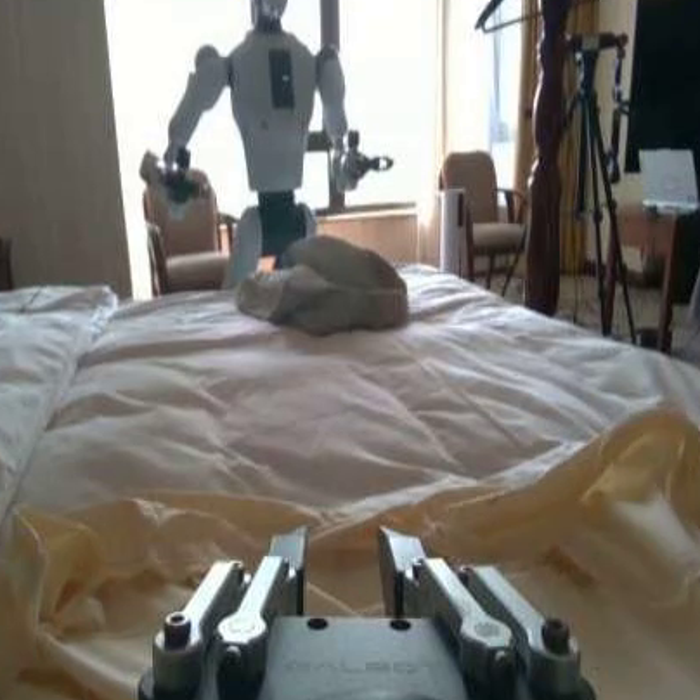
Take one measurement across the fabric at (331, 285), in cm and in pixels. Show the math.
Real size ~ 46.9 cm
Opposite edges: (239, 285), (406, 285)
Size in the image = 406 - 239 = 167 px
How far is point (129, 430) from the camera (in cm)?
79.3
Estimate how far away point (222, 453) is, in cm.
77.1
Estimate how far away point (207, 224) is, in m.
3.74
